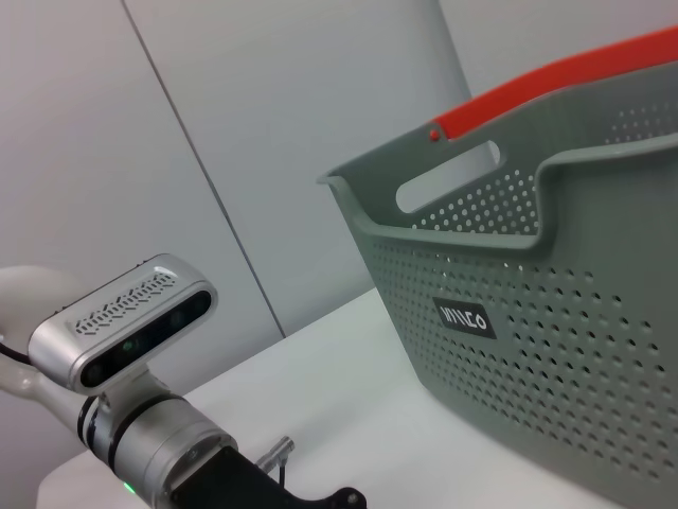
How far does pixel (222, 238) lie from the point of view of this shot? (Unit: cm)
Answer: Approximately 81 cm.
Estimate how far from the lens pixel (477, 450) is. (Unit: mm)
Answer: Close to 435 mm.
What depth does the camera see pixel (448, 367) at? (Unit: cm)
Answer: About 44 cm.
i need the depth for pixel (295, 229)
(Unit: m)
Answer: Around 0.84 m.
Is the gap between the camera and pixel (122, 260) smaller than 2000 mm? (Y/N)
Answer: Y.
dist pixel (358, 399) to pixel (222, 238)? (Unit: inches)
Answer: About 13 in, straight-line.
